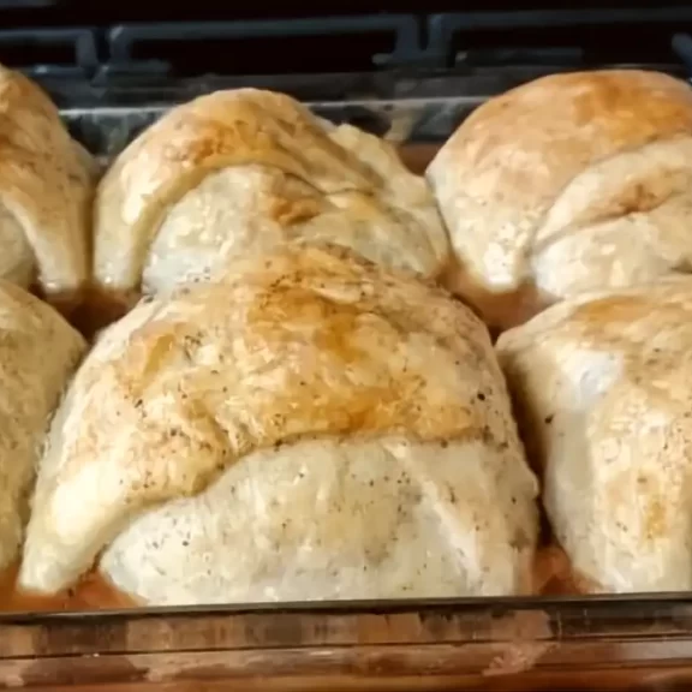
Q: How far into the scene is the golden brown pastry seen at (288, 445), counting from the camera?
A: I'd say 37.9 cm.
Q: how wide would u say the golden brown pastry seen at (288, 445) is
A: My estimate is 9.5 cm.
